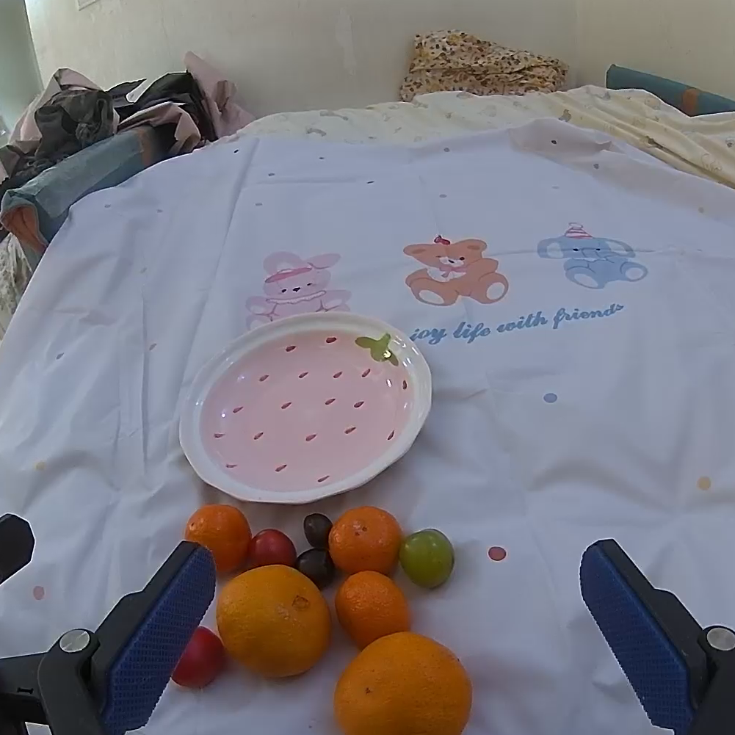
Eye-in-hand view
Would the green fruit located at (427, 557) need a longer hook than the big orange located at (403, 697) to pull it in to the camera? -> Yes.
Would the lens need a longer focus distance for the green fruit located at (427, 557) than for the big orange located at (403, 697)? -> Yes.
